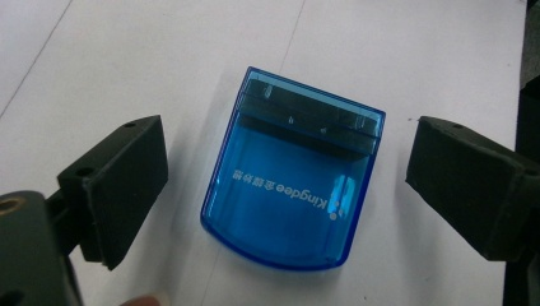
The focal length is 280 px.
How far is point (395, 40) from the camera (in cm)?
12.9
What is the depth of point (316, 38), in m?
0.124
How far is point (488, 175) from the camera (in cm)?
6.6
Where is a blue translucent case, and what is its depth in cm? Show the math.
Location: (285, 194)
Edges: (264, 263), (319, 91)
Size in pixels = √((319 - 264)² + (263 - 91)²) = 181 px
Actual size ≈ 5.9 cm
Distance = focal length × actual size / size in pixels = 280 × 5.9 / 181 = 9.1 cm
